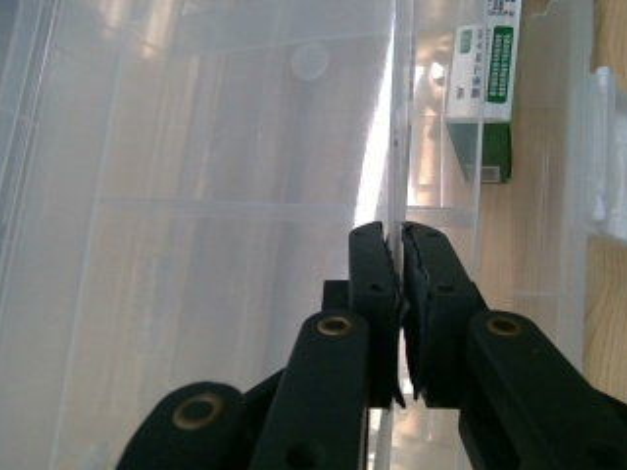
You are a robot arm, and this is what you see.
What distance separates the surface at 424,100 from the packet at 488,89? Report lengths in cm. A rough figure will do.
I get 10 cm.
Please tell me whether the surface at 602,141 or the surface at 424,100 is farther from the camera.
The surface at 424,100 lies farther out.
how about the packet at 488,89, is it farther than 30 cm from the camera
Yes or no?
No.
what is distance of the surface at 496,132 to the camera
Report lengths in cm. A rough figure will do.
That's 18 cm.
